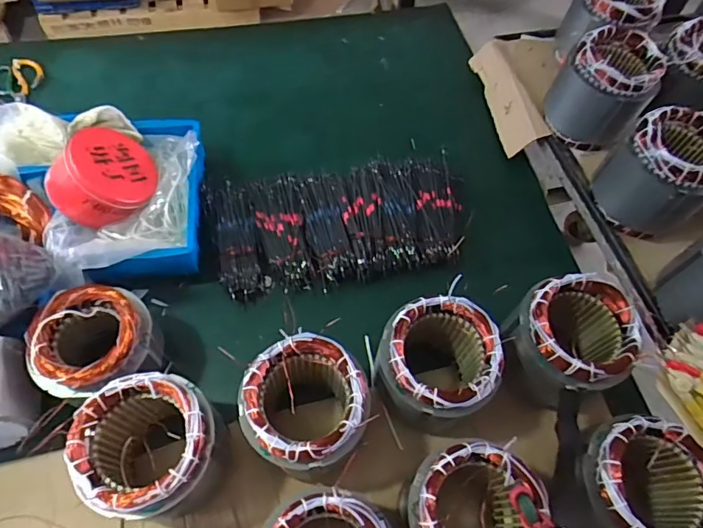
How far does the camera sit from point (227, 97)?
106.7 centimetres

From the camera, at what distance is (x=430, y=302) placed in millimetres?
633

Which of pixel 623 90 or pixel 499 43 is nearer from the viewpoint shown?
pixel 623 90

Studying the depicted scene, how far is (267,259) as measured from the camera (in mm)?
814

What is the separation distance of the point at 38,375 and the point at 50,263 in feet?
0.567

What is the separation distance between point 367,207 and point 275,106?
37.4cm

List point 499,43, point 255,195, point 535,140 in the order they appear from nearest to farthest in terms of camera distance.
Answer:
1. point 255,195
2. point 535,140
3. point 499,43

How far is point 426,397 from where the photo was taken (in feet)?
1.900

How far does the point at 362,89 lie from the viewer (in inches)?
42.24

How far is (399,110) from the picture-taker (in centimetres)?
101.2

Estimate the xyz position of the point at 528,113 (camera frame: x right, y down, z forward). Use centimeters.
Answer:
(34.7, -29.3, 95.4)

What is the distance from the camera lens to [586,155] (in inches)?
36.42

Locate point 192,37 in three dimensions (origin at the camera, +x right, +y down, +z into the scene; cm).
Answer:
(-37.8, -53.8, 116.3)

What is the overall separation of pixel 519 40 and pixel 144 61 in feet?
2.784

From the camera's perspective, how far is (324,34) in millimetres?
1161

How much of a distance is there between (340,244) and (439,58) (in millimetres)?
601

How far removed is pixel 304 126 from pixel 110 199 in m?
0.425

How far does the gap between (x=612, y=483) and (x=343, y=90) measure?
2.894 ft

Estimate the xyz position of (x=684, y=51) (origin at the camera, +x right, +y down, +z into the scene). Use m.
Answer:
(0.595, -0.378, 0.870)

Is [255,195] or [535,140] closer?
[255,195]

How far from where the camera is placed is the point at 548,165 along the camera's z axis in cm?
94.4

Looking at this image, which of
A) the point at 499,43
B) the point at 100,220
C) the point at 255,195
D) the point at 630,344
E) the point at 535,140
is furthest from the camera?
the point at 499,43

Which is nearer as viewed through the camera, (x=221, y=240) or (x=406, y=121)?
(x=221, y=240)
